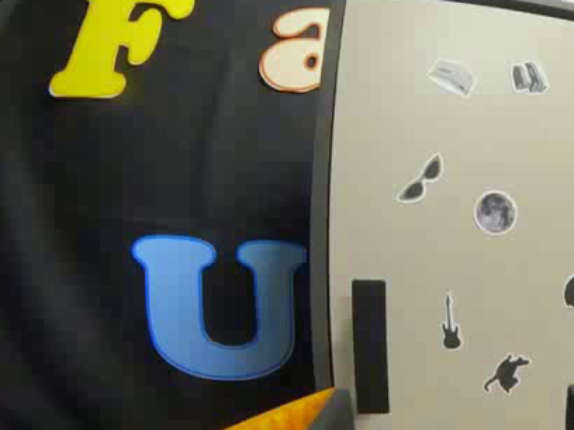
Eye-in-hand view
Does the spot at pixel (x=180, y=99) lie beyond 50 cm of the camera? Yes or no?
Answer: yes
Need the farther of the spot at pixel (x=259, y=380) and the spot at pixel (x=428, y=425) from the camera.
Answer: The farther one is the spot at pixel (x=259, y=380).
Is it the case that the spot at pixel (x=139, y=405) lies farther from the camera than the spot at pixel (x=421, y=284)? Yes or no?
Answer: yes
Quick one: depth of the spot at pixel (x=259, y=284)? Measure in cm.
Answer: That's 90.0 cm.
